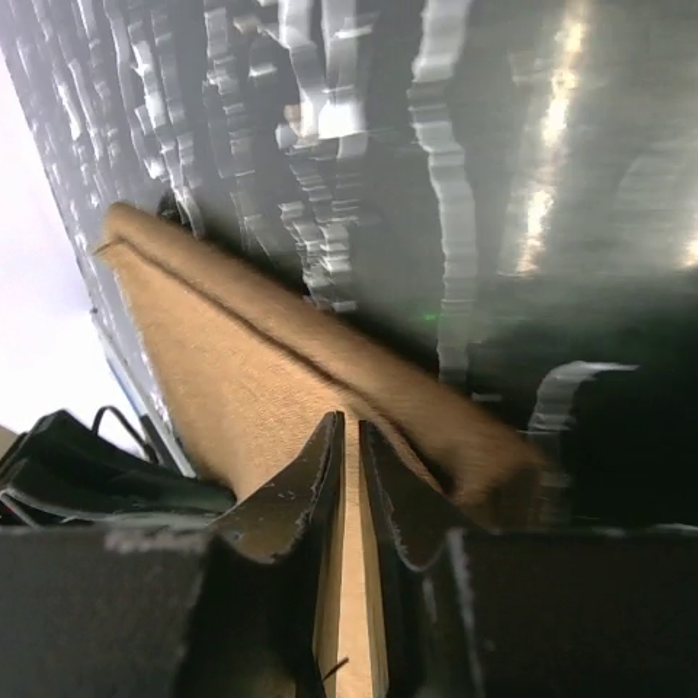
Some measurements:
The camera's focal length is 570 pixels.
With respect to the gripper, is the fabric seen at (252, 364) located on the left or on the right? For the fabric, it's left.
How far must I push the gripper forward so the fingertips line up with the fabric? Around 4.0 cm forward.
